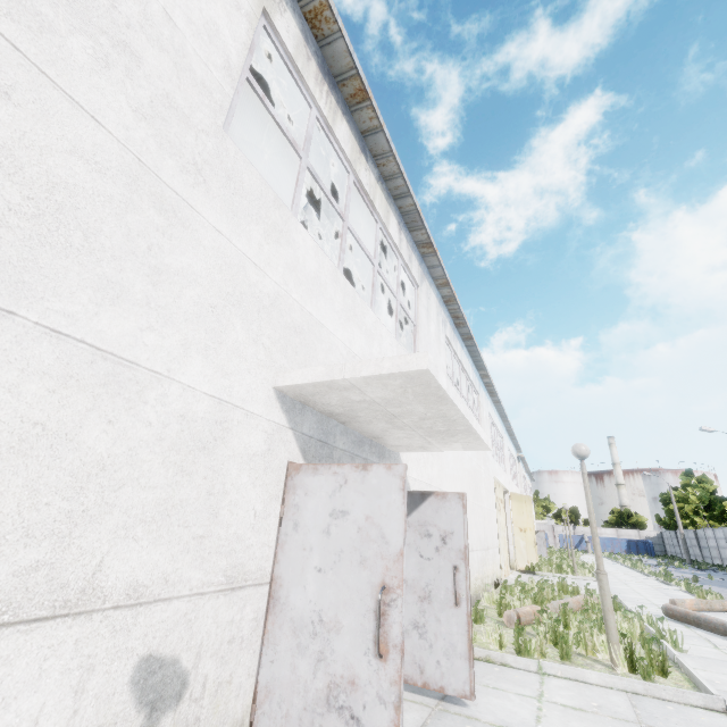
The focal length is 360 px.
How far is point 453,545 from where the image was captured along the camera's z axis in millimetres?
4656

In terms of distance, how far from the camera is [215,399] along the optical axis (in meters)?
2.78

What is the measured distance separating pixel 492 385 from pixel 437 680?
44.9 ft

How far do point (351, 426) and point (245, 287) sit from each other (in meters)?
2.17

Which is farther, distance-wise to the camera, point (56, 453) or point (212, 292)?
point (212, 292)

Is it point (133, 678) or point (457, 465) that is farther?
point (457, 465)

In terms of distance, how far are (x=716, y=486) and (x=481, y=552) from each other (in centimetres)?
5470

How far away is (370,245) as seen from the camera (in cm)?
902

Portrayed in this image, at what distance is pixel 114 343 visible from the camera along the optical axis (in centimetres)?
216

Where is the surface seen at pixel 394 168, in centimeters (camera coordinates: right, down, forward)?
(59, -368, 686)

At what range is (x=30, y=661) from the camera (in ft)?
5.44

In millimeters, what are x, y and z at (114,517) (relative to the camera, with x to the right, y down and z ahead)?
(-1403, 866, 2045)

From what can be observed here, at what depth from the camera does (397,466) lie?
2994 millimetres

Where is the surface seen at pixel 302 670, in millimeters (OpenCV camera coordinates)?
(-451, 2282, 2699)

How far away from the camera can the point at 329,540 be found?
3.00 metres

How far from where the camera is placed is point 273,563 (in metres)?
3.13

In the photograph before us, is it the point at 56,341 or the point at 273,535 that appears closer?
the point at 56,341

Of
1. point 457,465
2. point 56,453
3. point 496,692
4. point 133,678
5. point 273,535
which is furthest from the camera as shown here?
point 457,465

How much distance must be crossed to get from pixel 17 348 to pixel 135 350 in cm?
57

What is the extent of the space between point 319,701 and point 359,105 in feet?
24.1

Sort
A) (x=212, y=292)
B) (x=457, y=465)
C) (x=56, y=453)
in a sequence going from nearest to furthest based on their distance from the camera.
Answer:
(x=56, y=453) < (x=212, y=292) < (x=457, y=465)

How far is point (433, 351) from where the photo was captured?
902cm

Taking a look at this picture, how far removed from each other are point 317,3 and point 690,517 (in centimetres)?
6421
